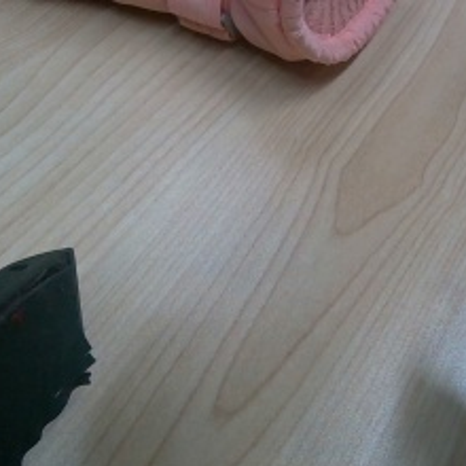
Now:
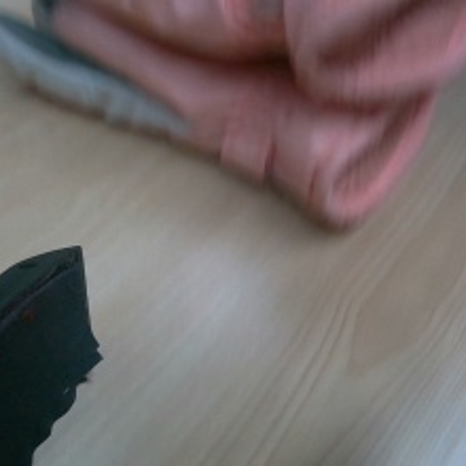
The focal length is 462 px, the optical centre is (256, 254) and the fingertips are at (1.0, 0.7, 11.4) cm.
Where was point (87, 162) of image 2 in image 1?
[10, 37]
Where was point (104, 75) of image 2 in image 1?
out of view
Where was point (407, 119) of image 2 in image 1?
out of view
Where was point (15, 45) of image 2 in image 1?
out of view
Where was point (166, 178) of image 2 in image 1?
[112, 46]
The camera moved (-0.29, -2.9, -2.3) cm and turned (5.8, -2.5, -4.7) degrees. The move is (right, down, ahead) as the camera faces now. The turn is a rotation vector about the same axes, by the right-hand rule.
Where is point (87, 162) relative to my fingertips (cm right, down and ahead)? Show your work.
Match in image 1: (10, 37)
Lens distortion: small
Corrected for the turn = (10, 37) rotated by (-5.8, 2.5, 4.7) degrees = (60, 78)
Shift in y = 78 − 162 = -84 px
Pixels from centre = 78 − 254 = -176 px
Depth = (focal length × move down − pixels from centre × move ahead) ÷ shift = (462 × (-2.9) − (-176) × (-2.3)) ÷ (-84) = (-1339.8 − 404.8) ÷ (-84) = -1744.6 ÷ (-84) = 20.8 cm
Right of the camera = (x − centre x) × depth ÷ focal length = (87 − 256) × 20.8 ÷ 462 = -7.6 cm
Down from the camera = (y − centre y) × depth ÷ focal length = (162 − 254) × 20.8 ÷ 462 = -4.1 cm
Offset = (right, down, depth) − fingertips = (-7.6, -4.1, 20.8) − (1.0, 0.7, 11.4) = (-8.6, -4.8, 9.4) cm
Between the fingers? no
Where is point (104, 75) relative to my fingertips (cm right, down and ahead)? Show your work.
Match in image 1: out of view, so can't triangulate
Estimated depth ≈ 21.4 cm
Right of the camera = (x − centre x) × depth ÷ focal length = (104 − 256) × 21.4 ÷ 462 = -7.0 cm
Down from the camera = (y − centre y) × depth ÷ focal length = (75 − 254) × 21.4 ÷ 462 = -8.3 cm
Offset = (right, down, depth) − fingertips = (-7.0, -8.3, 21.4) − (1.0, 0.7, 11.4) = (-8.0, -9.0, 10.0) cm
Between the fingers? no
